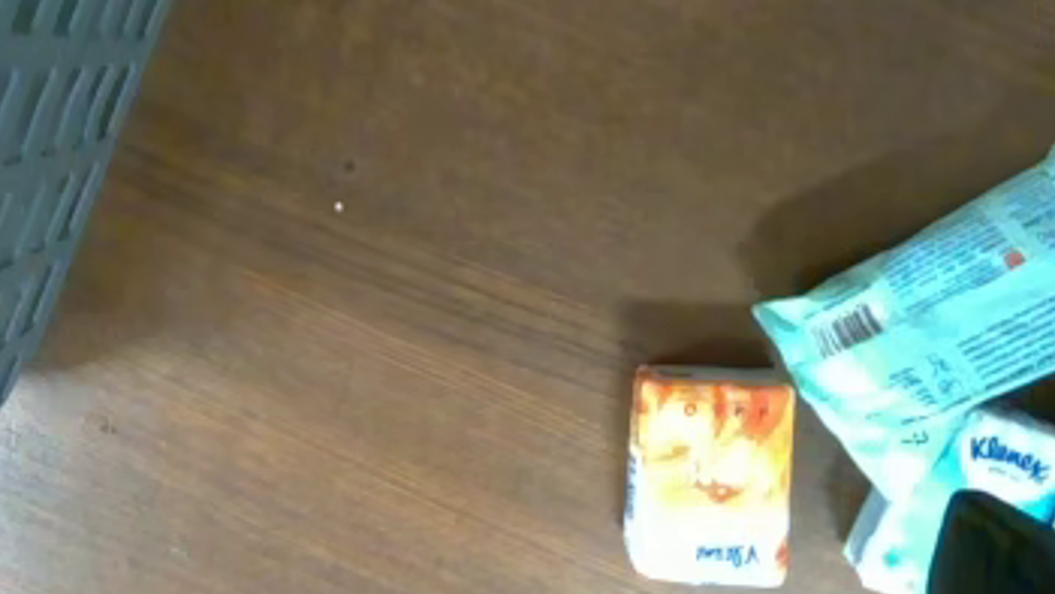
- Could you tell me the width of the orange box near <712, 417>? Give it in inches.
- 2.1 inches.
